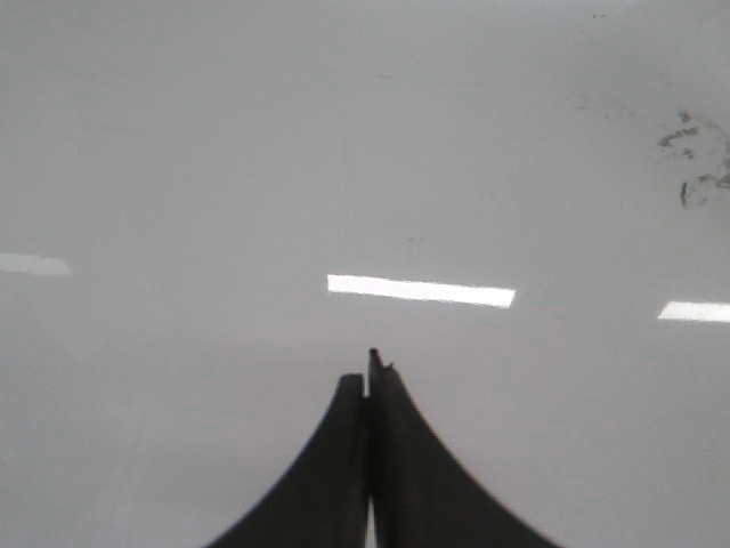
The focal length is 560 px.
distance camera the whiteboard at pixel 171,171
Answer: Close to 341 millimetres.
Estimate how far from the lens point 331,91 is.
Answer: 349 millimetres.
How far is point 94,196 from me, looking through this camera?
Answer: Looks like 340 millimetres.
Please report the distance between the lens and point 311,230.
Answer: Depth: 335 millimetres.
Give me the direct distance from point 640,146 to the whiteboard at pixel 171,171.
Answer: roughly 282 millimetres
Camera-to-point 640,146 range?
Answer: Roughly 339 millimetres.
